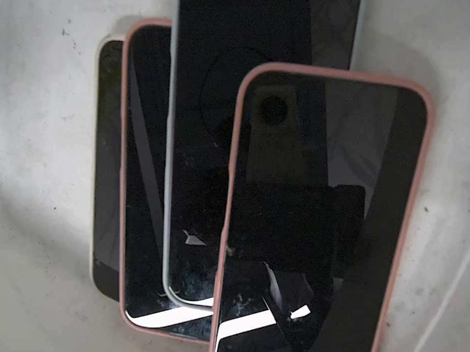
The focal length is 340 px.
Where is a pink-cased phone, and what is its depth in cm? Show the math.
Position in the image: (292, 68)
Edge pixels: (222, 232), (398, 258)
Span in pixels = sqrt((398 - 222)**2 + (258 - 232)**2) = 178 px
Actual span ~ 7.2 cm
Depth = focal length * actual span / span in pixels = 340 * 7.2 / 178 = 13.8 cm
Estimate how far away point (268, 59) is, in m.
0.132
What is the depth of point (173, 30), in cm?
13.8
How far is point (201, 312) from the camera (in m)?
0.172
